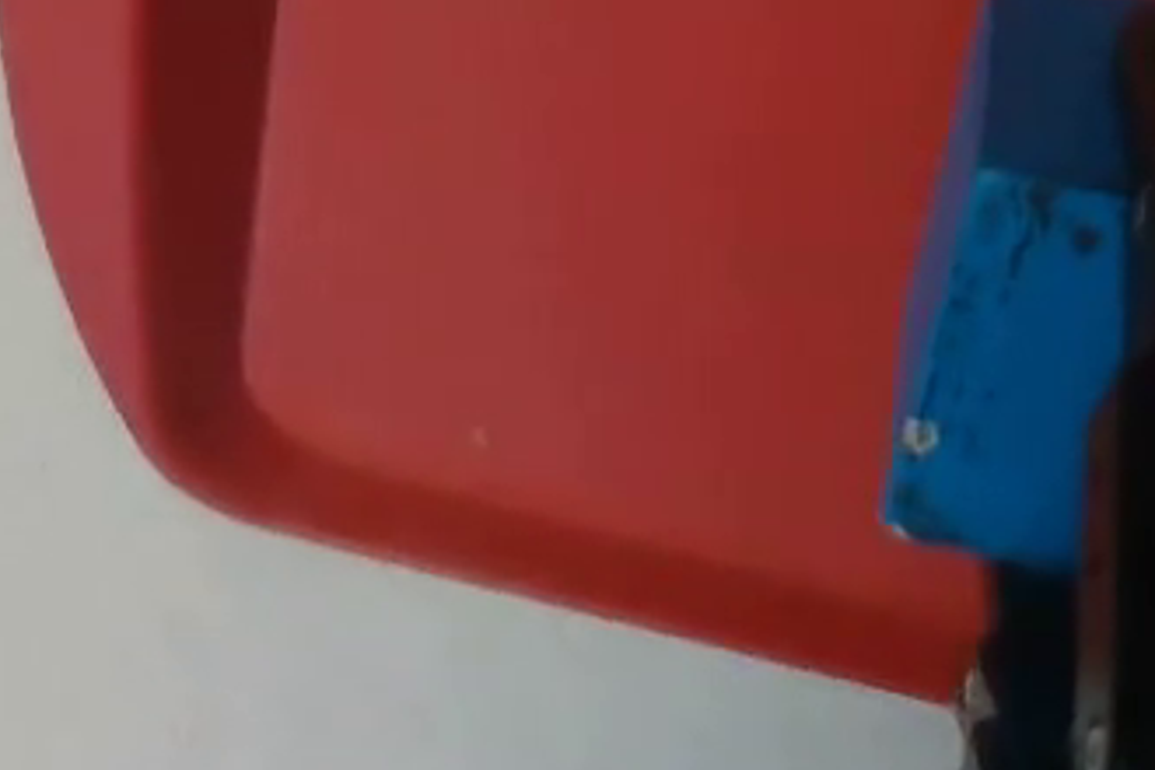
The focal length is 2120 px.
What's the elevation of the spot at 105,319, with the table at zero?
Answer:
24 mm.
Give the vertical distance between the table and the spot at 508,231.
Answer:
0 mm.
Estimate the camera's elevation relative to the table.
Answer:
316 mm.
